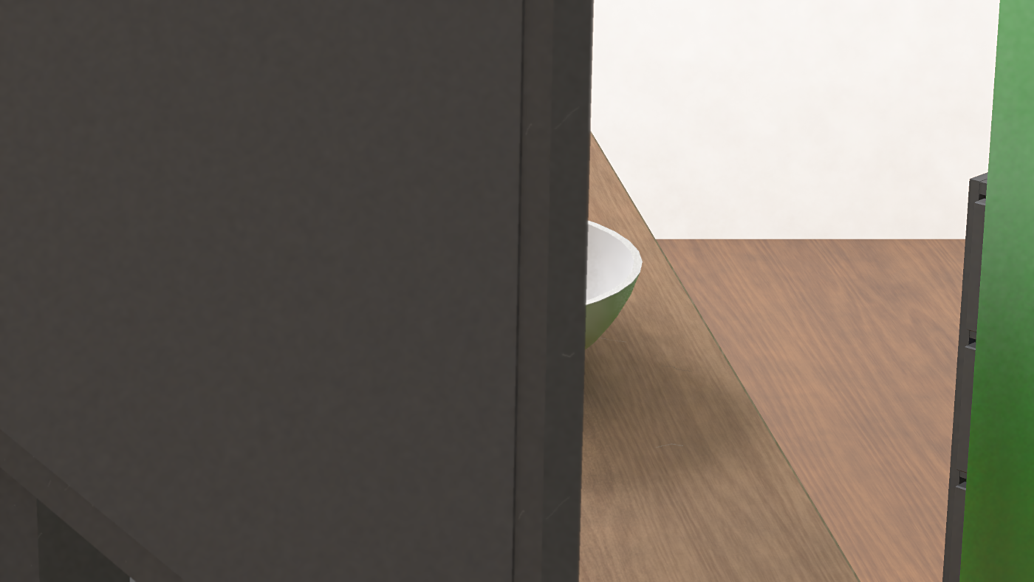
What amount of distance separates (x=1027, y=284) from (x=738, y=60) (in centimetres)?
225.5

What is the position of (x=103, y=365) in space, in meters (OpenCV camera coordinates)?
(-0.093, 0.017, 0.706)

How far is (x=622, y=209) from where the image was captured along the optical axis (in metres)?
1.32

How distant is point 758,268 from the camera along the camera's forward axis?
12.153 ft

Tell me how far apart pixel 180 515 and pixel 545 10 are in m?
0.20

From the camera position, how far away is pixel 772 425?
10.567 ft

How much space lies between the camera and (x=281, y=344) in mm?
625

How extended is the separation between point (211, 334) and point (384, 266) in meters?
0.08

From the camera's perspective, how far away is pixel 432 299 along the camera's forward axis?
1.862 ft

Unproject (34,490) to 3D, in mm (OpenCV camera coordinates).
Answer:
(-117, 48, 757)

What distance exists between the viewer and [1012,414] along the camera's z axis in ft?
5.03

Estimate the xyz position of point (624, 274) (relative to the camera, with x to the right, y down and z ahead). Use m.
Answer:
(0.039, -0.006, 1.130)

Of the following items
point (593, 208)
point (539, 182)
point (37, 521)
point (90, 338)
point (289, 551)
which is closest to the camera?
point (539, 182)

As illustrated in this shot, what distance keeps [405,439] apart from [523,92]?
3.38 inches

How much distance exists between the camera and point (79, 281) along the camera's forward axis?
710mm

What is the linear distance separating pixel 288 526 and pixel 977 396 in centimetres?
99.5

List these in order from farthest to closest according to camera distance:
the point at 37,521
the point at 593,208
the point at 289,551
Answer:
1. the point at 593,208
2. the point at 37,521
3. the point at 289,551

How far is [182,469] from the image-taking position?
0.68m

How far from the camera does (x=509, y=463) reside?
55.3 cm

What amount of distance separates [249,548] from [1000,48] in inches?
37.14

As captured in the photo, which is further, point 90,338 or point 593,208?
point 593,208

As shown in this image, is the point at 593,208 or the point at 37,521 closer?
the point at 37,521
